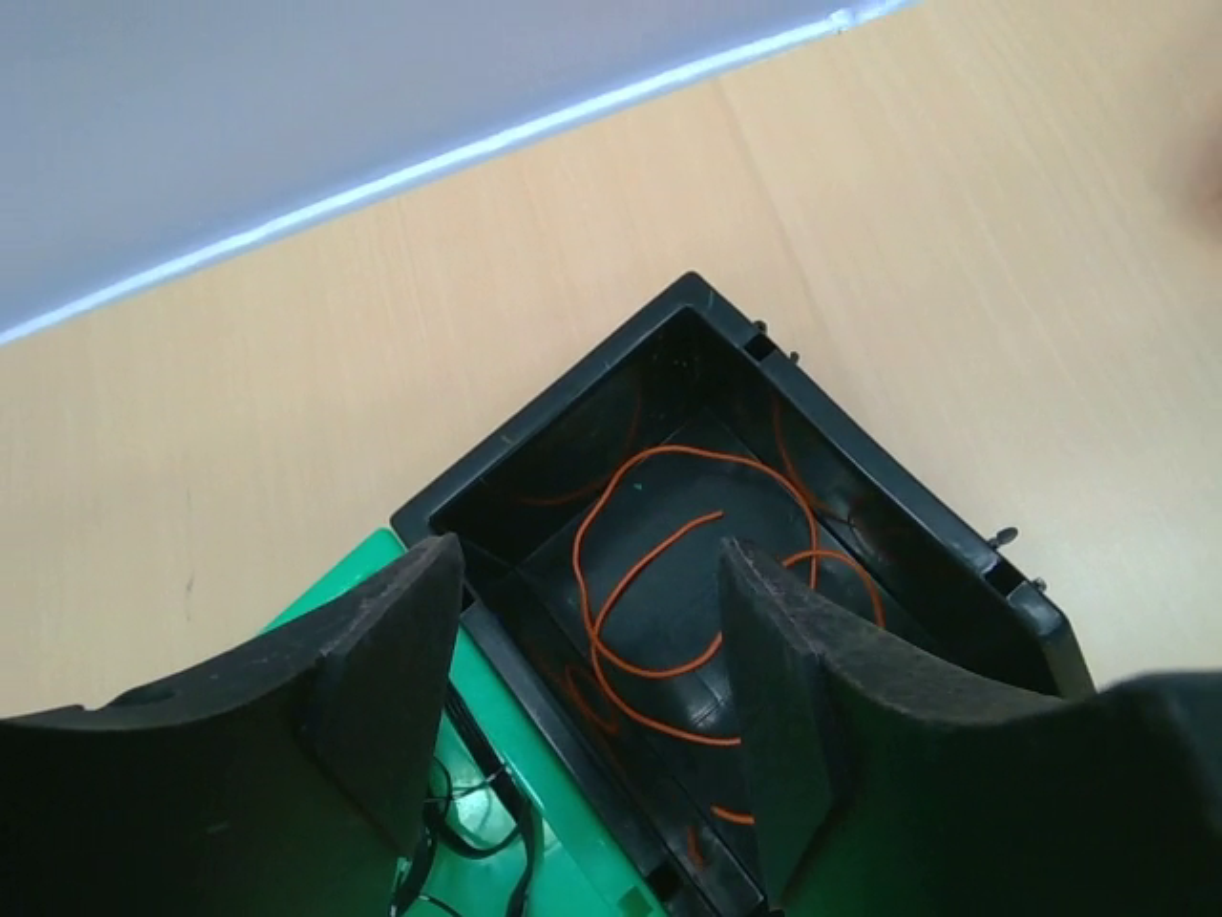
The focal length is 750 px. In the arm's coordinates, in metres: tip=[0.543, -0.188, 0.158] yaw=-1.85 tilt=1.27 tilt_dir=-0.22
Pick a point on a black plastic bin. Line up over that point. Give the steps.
Black plastic bin: at (690, 373)
Where the gripper would land: (669, 643)
Offset right in the picture ≈ 0.014 m
Offset up in the picture ≈ 0.087 m
Picture right, in the arm's axes = (cos(yaw), sin(yaw)) = (cos(-1.85), sin(-1.85)) = (-0.276, -0.961)
Picture up, in the arm's axes = (-sin(yaw), cos(yaw)) = (0.961, -0.276)
Move = offset right * picture right + offset up * picture up = 0.014 * (-0.276, -0.961) + 0.087 * (0.961, -0.276) = (0.080, -0.037) m
New position = tip + move = (0.543, -0.188) + (0.080, -0.037) = (0.623, -0.225) m
Length of the move = sqrt(0.080^2 + (-0.037)^2) = 0.088 m
Lined up already (within 0.02 m)? 0.088 >= 0.02, so no
